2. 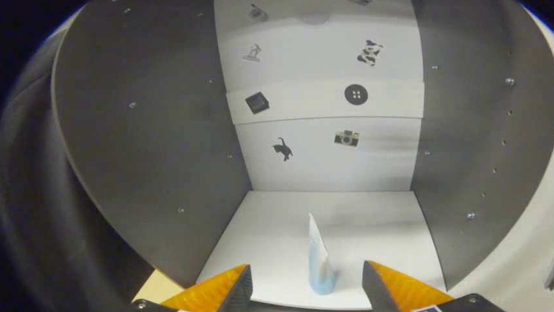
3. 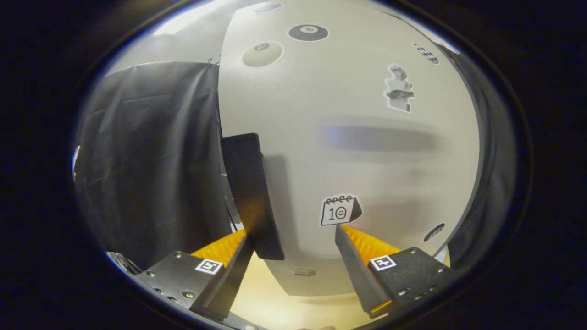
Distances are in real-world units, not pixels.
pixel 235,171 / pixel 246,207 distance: 3.6 centimetres
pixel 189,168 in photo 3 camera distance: 43.4 centimetres
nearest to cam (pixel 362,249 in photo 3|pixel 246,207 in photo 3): Pixel 362,249 in photo 3
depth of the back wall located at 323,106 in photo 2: 36.4 centimetres
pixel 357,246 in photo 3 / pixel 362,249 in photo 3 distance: 0.7 centimetres
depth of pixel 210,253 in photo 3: 8.7 centimetres
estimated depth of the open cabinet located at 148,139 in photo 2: 21.5 centimetres
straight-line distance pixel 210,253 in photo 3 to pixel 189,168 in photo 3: 47.4 centimetres
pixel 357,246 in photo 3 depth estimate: 10.3 centimetres
